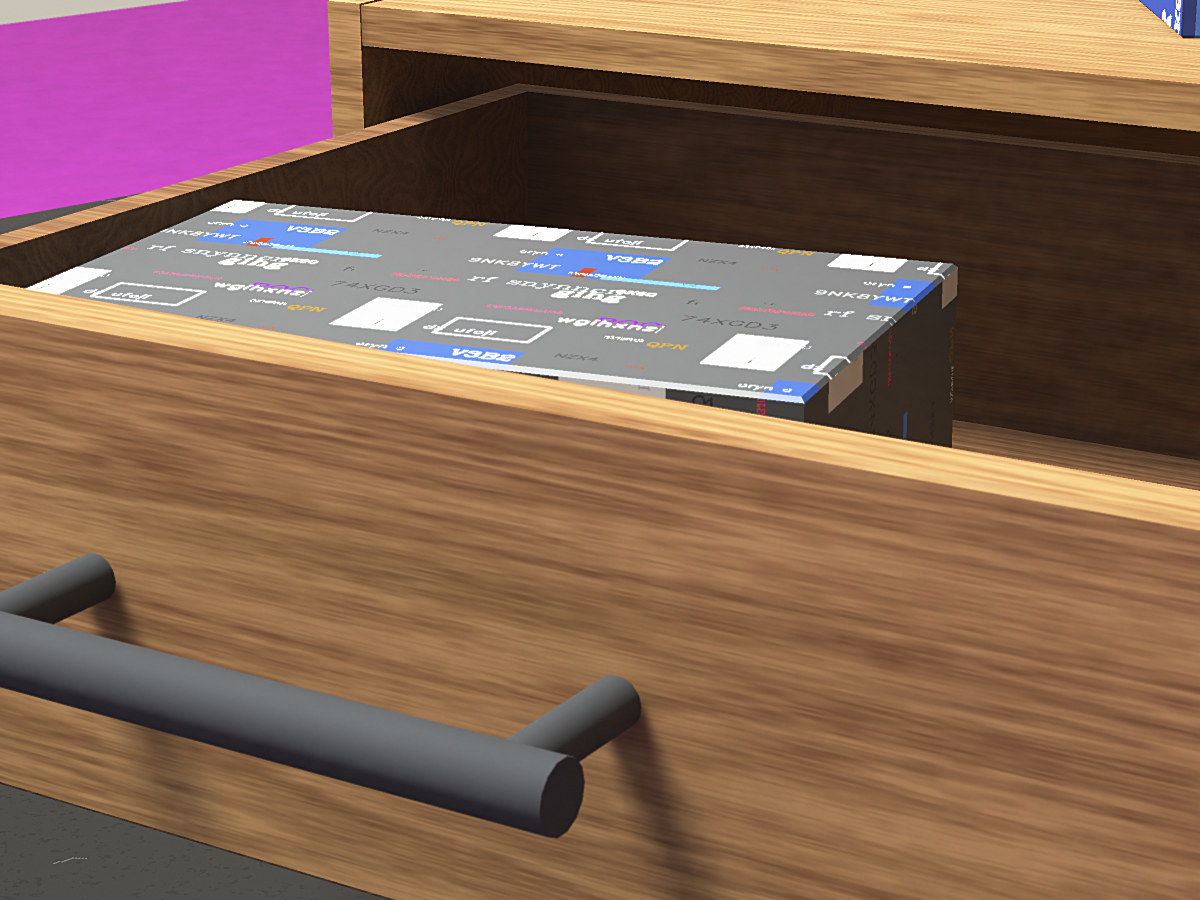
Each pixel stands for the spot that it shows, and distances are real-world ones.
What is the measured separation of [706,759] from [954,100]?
22.8cm

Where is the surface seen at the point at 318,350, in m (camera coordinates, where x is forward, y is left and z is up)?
(0.399, 0.042, 0.015)

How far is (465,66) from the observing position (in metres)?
0.676

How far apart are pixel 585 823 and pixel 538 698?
19 millimetres

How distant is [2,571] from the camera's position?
440 mm

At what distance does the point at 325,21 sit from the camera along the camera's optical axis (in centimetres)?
612.4

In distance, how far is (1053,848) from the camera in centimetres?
34.8

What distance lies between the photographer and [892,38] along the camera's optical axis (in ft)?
1.922

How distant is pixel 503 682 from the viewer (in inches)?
15.35

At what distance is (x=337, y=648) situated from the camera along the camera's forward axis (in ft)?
1.329

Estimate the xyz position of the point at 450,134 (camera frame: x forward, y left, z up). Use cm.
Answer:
(65.0, 3.6, 7.6)

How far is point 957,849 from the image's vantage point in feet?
1.169

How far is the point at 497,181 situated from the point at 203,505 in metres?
0.271

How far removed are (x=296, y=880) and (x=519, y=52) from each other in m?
0.206

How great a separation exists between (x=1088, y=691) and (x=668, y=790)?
0.067 m

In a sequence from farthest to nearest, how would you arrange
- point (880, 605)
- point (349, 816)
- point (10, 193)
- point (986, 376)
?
point (10, 193)
point (986, 376)
point (349, 816)
point (880, 605)

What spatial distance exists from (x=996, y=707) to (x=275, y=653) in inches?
4.71

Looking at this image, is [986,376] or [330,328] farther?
[986,376]

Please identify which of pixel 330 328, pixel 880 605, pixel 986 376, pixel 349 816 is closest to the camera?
pixel 880 605

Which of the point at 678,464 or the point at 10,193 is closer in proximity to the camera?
the point at 678,464

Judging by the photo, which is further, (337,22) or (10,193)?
(10,193)

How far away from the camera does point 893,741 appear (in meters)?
0.357

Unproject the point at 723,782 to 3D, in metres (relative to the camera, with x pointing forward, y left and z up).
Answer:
(0.374, -0.017, -0.046)
